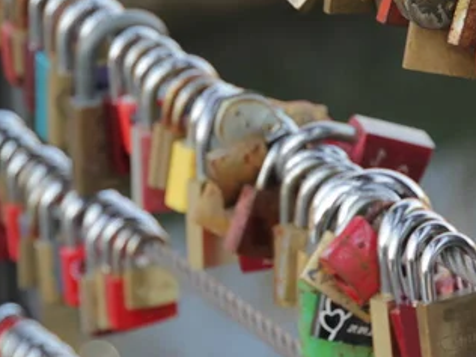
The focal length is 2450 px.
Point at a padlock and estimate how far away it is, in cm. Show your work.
Location: (92, 101)
Edges: (82, 193), (110, 15)
Span in the image = sqrt((110 - 82)^2 + (193 - 15)^2) = 180 px
True span ≈ 9.5 cm
Depth = focal length * true span / span in the image = 2450 * 9.5 / 180 = 129.3 cm
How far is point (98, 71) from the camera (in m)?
1.298
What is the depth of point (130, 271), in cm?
131.0
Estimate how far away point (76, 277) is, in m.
1.343
